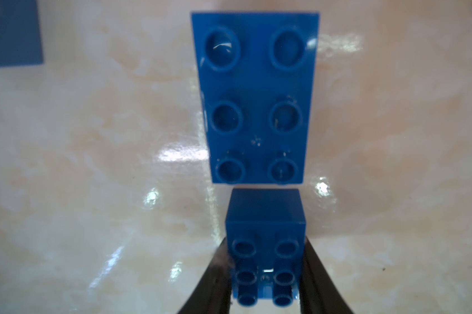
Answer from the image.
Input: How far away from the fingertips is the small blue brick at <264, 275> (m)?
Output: approximately 0.016 m
